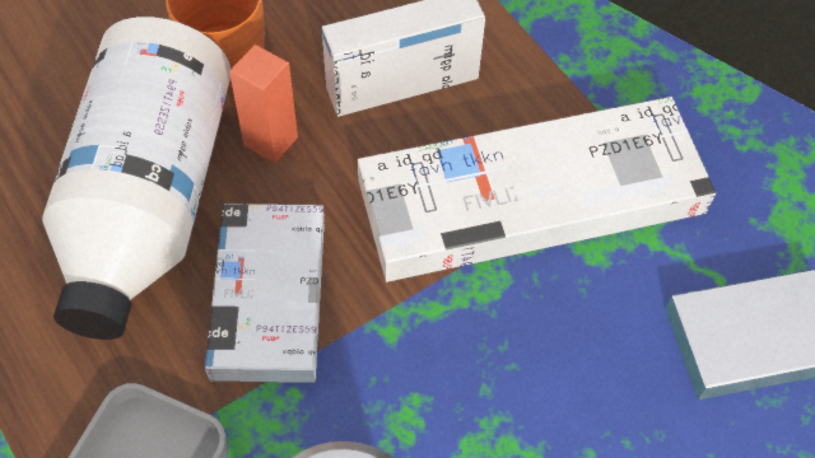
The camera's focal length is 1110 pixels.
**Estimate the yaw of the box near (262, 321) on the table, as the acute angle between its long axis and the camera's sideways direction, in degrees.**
89

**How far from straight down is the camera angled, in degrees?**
30

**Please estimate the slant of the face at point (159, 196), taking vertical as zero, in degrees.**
46

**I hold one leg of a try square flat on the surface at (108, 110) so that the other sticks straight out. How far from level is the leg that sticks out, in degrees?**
75

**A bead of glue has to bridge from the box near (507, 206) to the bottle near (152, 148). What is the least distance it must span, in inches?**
3

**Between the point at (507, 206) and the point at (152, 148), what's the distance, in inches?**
6

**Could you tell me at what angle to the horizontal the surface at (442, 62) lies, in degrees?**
90

